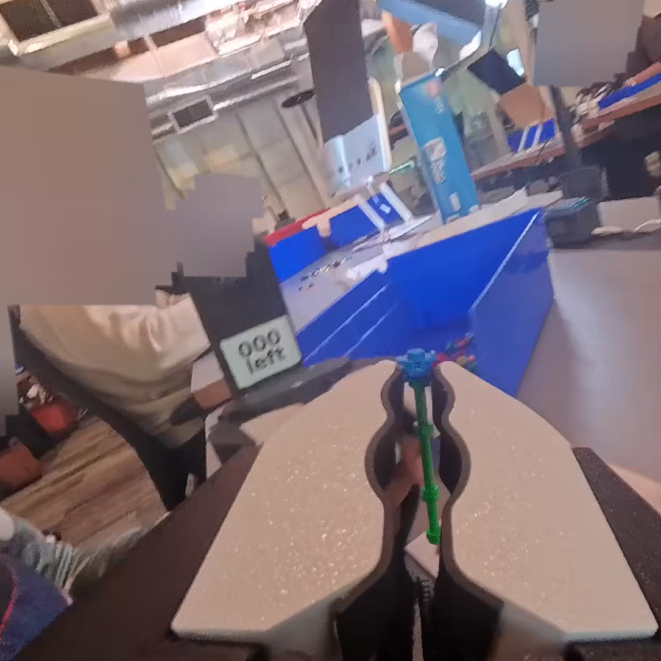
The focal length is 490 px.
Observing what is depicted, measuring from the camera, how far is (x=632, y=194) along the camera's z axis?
2.362 meters

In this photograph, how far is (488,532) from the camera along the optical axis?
70 millimetres

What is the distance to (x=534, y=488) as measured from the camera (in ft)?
0.254

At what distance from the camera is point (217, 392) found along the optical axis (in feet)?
2.488

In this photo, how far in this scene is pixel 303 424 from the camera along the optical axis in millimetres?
102

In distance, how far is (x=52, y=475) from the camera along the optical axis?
393.7cm

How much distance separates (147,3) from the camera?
14.546 ft

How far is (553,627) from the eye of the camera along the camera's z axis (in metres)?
0.055

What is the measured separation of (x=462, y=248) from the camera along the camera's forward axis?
0.592 metres
